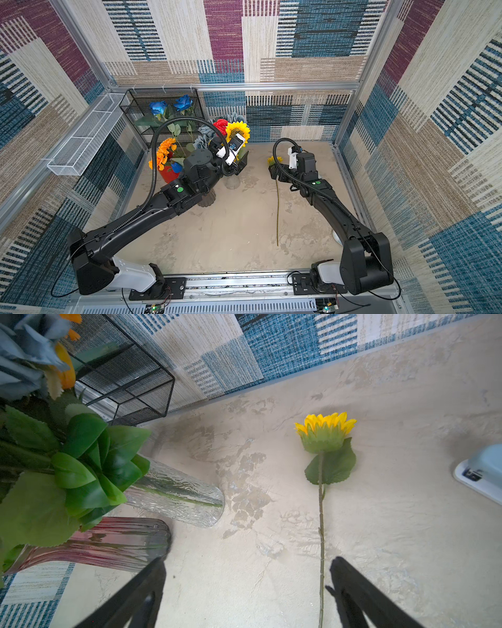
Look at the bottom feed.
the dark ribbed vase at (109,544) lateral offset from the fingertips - left 24 centimeters
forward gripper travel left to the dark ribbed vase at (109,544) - 15 centimeters
